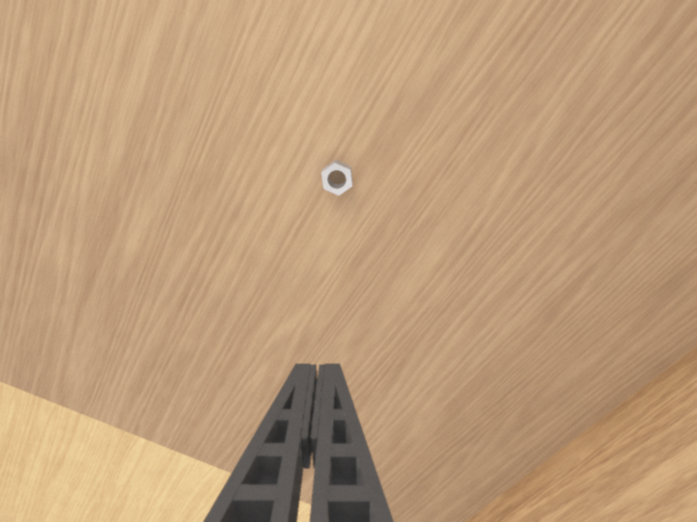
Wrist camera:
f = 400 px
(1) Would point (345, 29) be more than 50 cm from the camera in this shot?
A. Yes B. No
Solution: B. No
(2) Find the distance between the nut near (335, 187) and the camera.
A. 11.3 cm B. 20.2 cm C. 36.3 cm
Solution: C. 36.3 cm
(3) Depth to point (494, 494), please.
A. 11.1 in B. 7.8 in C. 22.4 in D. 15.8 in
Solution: C. 22.4 in
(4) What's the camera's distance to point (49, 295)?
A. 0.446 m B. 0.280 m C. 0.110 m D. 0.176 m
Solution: A. 0.446 m
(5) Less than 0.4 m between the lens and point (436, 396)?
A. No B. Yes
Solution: A. No
